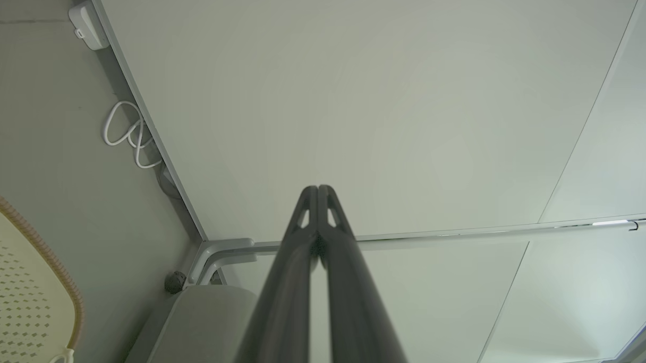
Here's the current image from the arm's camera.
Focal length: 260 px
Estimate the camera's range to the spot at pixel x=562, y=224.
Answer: It's roughly 85 centimeters from the lens.
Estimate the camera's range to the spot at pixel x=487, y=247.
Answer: It's roughly 90 centimeters from the lens.
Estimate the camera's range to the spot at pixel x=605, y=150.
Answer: It's roughly 71 centimeters from the lens.
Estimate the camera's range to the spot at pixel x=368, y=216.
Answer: It's roughly 88 centimeters from the lens.
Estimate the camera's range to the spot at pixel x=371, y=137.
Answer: It's roughly 71 centimeters from the lens.
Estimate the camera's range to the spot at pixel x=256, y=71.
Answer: It's roughly 61 centimeters from the lens.
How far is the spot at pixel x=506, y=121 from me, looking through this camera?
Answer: It's about 67 centimeters away.
